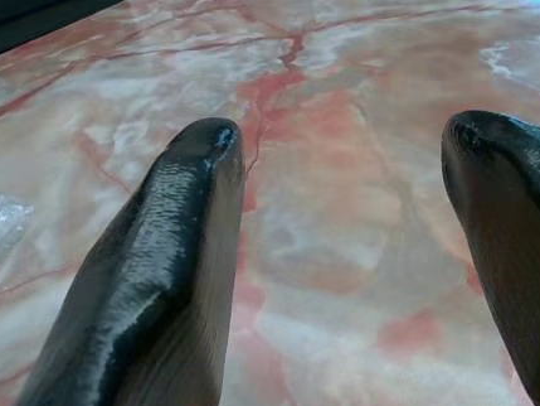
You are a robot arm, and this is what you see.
Depth of point (282, 332) minus depth of point (166, 173)? Tell me briefly.

0.136m.

What's the depth to point (305, 125)? Tell me briefly.

Looks like 0.347m.

When you look at this picture and think about how far things are from the camera, which would you say is nearer, point (214, 378) or point (78, 111)? Tell me briefly.

Point (214, 378) is the nearer one.

Is point (287, 288) nearer to the point the photo was taken from than point (404, 365)?

no

what is distance between point (404, 365) and point (287, 288)
Tell me briefly.

Looks like 0.061m.

